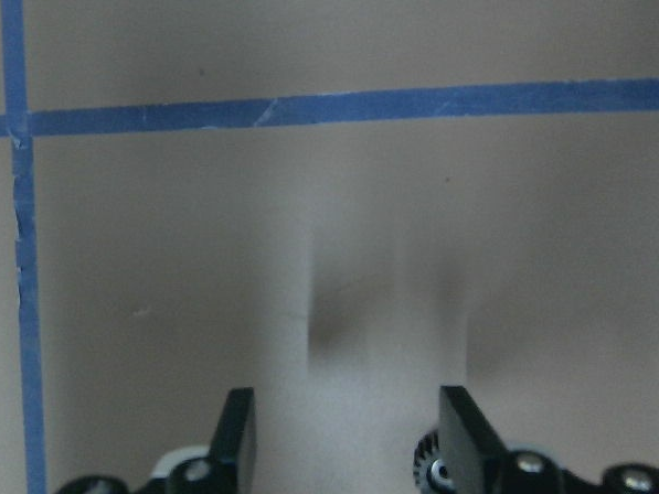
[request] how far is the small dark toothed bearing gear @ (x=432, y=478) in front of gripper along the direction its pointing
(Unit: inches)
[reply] 0.5 inches
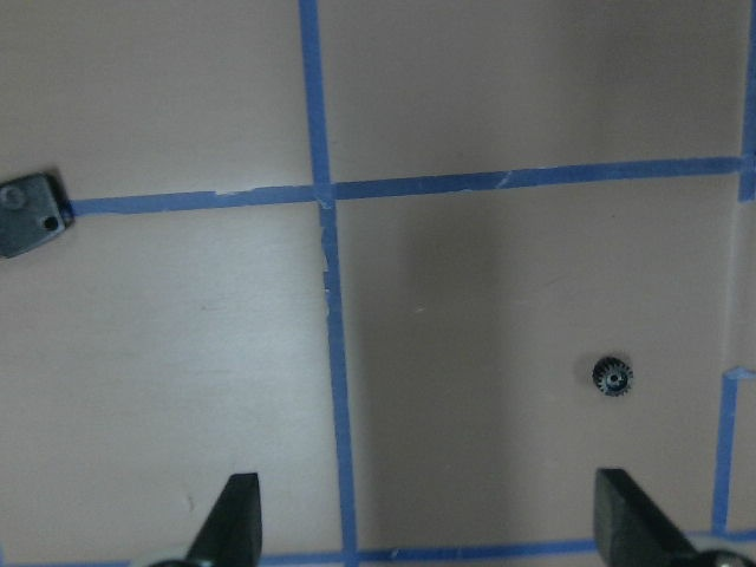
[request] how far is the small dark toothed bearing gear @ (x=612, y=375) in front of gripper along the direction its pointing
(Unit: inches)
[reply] 6.9 inches
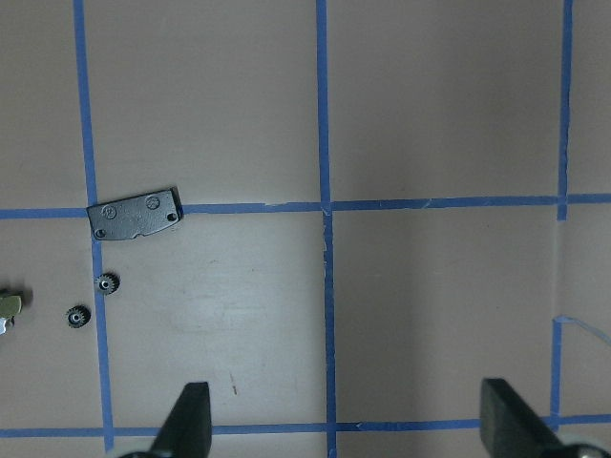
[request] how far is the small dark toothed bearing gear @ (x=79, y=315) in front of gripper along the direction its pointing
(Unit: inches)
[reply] 11.4 inches
